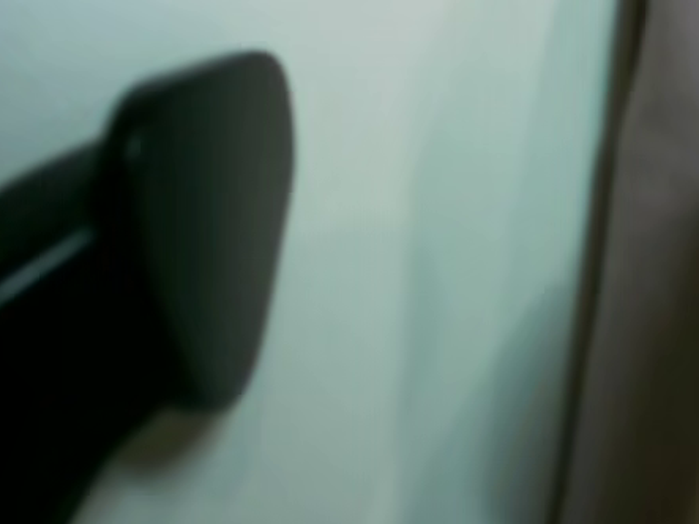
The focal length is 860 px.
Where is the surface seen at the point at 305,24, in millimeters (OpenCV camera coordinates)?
(-6, -34, 126)

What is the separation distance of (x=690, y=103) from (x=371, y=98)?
5.4 cm

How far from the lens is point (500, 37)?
13.8cm

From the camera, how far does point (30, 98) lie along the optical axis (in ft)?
0.380

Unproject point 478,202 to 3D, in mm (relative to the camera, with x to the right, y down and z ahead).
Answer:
(21, -9, 139)

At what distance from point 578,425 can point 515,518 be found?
0.018 metres

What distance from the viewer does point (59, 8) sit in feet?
0.378

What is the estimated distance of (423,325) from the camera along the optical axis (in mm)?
137

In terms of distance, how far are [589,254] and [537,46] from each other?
0.037 meters

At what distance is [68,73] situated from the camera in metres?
0.117

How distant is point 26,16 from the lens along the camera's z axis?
114 millimetres

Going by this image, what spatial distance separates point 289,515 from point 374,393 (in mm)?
20

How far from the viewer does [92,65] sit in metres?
0.118

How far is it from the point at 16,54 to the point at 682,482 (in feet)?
0.397

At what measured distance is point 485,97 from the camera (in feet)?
0.451

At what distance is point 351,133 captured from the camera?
0.130 m

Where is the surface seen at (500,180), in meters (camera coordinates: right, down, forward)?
(0.025, -0.013, 0.140)

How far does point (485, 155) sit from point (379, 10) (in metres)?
0.029
